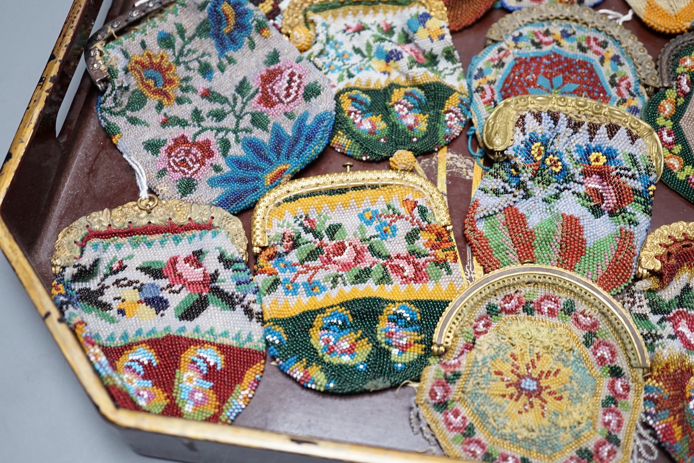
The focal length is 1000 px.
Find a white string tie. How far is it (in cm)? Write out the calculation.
Location: (139, 176)
Edge pixels: (126, 154), (147, 198)
Apparent size = √((147 - 126)² + (198 - 154)²) = 49 px
Physical size ≈ 2.1 cm
Distance from the camera = focal length · physical size / apparent size = 1000 · 2.1 / 49 = 42.9 cm
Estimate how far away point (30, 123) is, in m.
0.416
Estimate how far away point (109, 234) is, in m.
0.421
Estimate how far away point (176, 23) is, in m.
0.450
